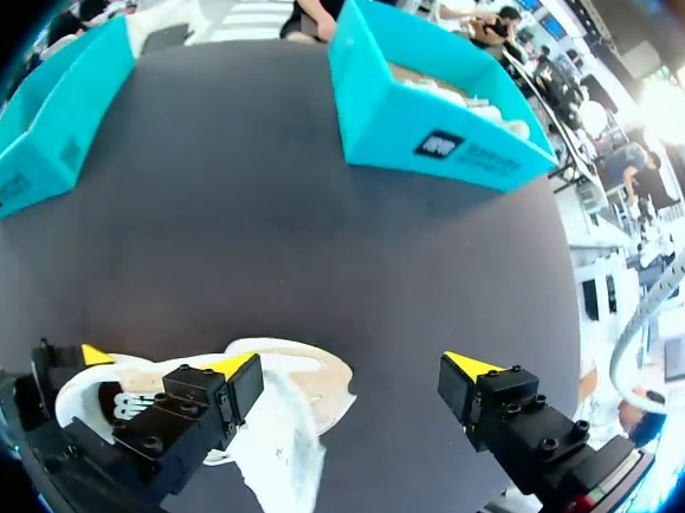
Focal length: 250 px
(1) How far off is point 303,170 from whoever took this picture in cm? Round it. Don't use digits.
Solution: Twenty-nine centimetres
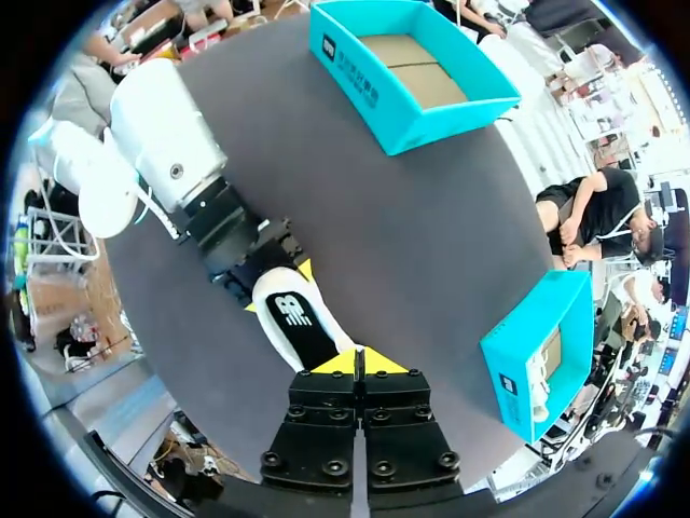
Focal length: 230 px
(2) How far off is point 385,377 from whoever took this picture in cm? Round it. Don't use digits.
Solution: Nine centimetres
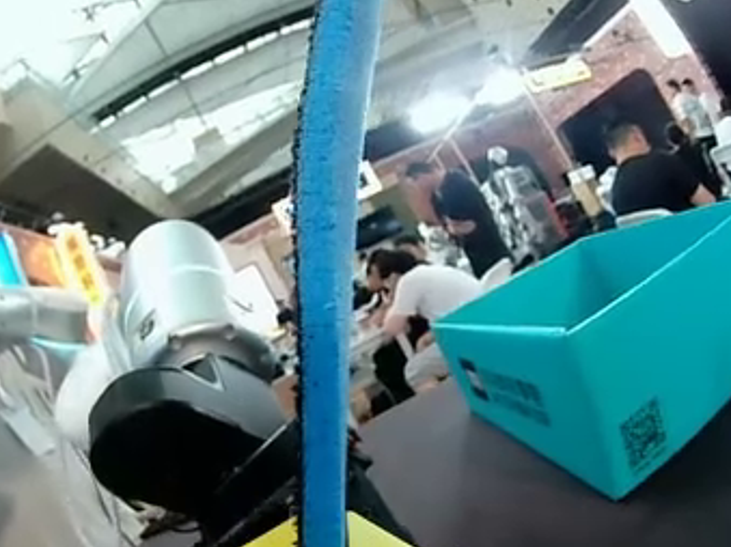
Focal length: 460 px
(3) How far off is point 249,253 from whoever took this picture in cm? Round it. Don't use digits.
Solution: Seven hundred nine centimetres
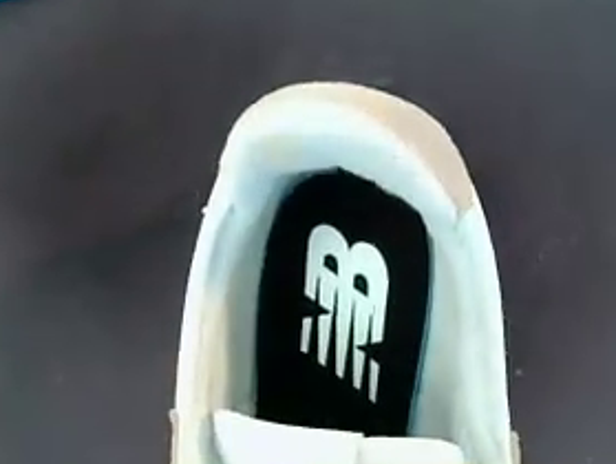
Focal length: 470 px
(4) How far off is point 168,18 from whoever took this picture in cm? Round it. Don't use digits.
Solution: Twenty-three centimetres
